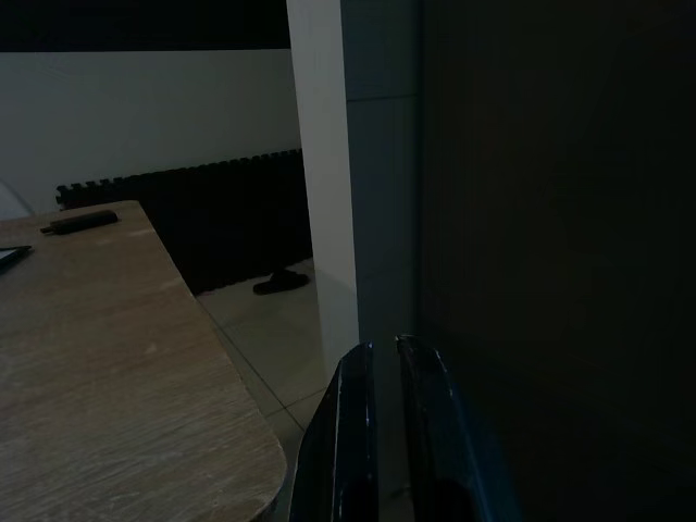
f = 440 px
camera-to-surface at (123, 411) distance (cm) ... 24
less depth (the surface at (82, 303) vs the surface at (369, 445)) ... surface at (369, 445)
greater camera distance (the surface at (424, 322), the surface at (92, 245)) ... surface at (424, 322)
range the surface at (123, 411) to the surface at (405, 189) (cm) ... 59
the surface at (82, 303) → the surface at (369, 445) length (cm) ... 39
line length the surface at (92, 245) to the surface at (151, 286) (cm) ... 19
